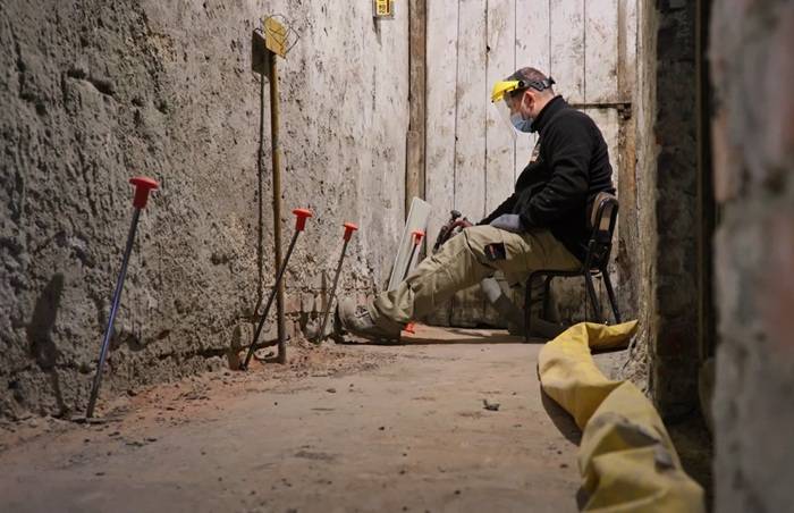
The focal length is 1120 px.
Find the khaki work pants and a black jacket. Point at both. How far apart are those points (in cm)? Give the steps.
Khaki work pants: pixel (470, 269), depth ≈ 469.9 cm
Black jacket: pixel (562, 177), depth ≈ 455.3 cm
Offset in the image plane ≈ 52.3 cm
Depth offset = 469.9 − 455.3 = 14.6 cm
Total distance = √(offset in the image plane² + depth offset²) = √(52.3² + 14.6²) = 54.3 cm
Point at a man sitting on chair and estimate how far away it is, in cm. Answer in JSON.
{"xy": [515, 220], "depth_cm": 468.5}
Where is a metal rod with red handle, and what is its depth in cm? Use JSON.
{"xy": [137, 208], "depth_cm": 311.2}
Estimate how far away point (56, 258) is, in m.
3.06
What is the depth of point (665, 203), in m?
2.98
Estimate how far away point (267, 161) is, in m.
4.00
